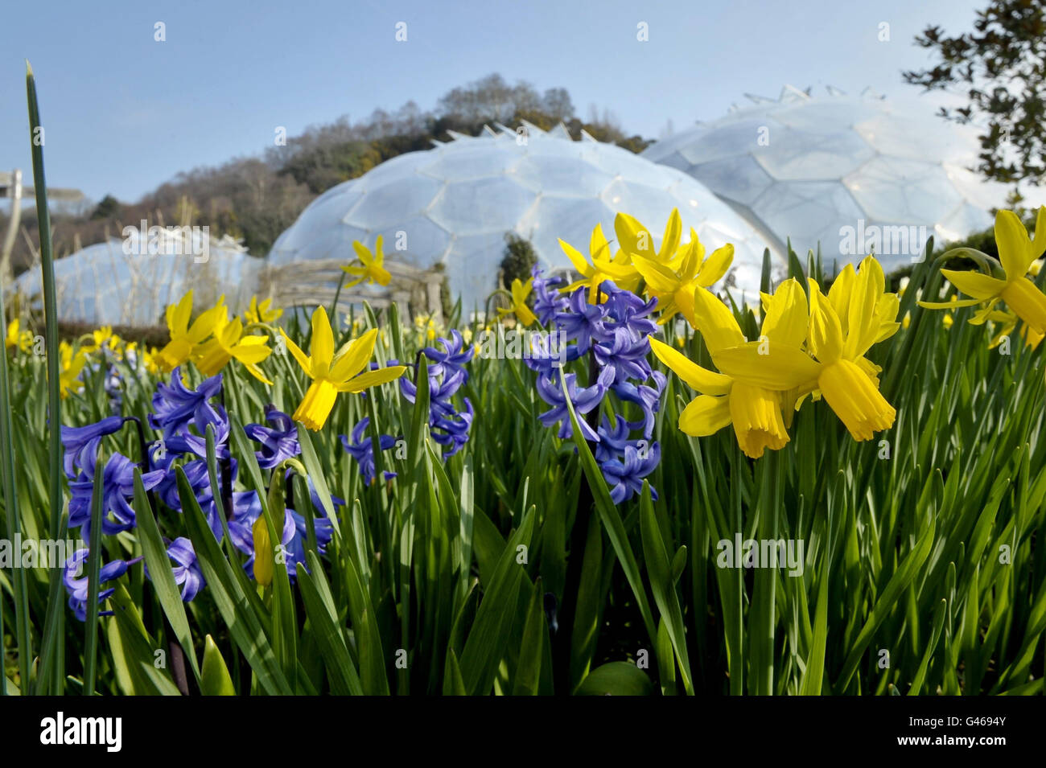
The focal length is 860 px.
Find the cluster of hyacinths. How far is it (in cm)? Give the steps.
Position in the image: (617, 335)
Opposite edges: (611, 496), (638, 223)
Size in the image = sqrt((638 - 611)^2 + (496 - 223)^2) = 274 px
Real size ≈ 15.3 cm
Distance = focal length * real size / size in the image = 860 * 15.3 / 274 = 48.0 cm
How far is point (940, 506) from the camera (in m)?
0.46
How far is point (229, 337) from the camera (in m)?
0.47
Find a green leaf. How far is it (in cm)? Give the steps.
Position in the image: (231, 596)
Opposite edges: (175, 468), (277, 694)
Size in the image = sqrt((277 - 175)^2 + (694 - 468)^2) = 248 px
Real size ≈ 11.0 cm
Distance = focal length * real size / size in the image = 860 * 11.0 / 248 = 38.1 cm
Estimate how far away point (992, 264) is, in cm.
41.4
